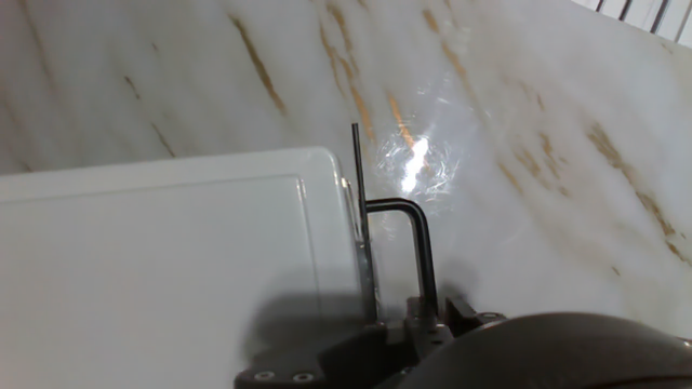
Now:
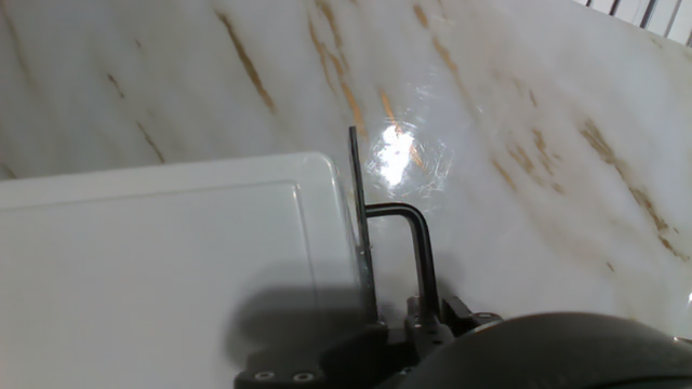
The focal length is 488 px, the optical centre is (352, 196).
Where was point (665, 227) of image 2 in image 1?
[672, 232]
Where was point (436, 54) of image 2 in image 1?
[444, 58]
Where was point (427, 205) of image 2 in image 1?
[433, 208]
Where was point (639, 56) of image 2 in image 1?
[647, 62]
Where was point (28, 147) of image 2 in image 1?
[47, 145]
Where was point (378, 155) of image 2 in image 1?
[386, 157]
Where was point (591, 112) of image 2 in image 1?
[599, 117]
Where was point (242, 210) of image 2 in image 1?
[248, 203]
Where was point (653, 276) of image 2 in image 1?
[660, 280]
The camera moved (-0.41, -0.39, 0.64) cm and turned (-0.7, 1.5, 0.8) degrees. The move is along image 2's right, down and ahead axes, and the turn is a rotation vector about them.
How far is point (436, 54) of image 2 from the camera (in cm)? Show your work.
In image 1: (444, 58)
Lens distortion: small
Without the rotation = (444, 58) rotated by (0.7, -1.5, -0.8) degrees = (429, 51)
Disparity in x = 429 - 436 = -7 px, too small to triangulate
Estimated depth ≈ 38.2 cm
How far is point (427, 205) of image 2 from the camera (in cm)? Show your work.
In image 1: (433, 208)
Lens distortion: small
Without the rotation = (433, 208) rotated by (0.7, -1.5, -0.8) degrees = (420, 201)
Disparity in x = 420 - 427 = -7 px, too small to triangulate
Estimated depth ≈ 37.6 cm
